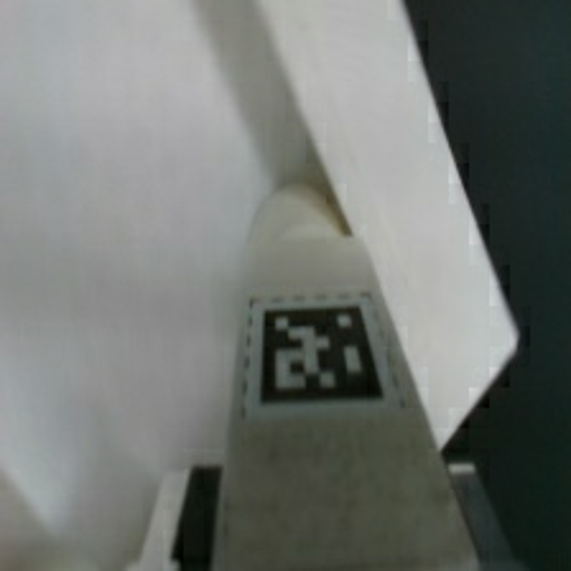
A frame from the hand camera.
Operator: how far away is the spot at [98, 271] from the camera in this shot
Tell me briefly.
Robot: Maybe 0.130 meters.
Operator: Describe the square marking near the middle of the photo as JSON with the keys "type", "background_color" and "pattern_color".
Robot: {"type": "fiducial marker", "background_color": "black", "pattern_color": "white"}
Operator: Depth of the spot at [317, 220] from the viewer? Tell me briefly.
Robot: Approximately 0.111 meters.
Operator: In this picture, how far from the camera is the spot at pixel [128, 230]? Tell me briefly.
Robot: Roughly 0.128 meters.
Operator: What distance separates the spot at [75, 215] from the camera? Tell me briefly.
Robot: 0.125 meters, roughly.
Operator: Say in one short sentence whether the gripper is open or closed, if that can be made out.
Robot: It isn't clear from this view whether the gripper is open or closed.
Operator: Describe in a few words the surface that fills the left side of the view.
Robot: A plain, pale whitish surface
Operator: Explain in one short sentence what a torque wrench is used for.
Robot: A torque wrench is used to tighten nuts and bolts to a specific torque.
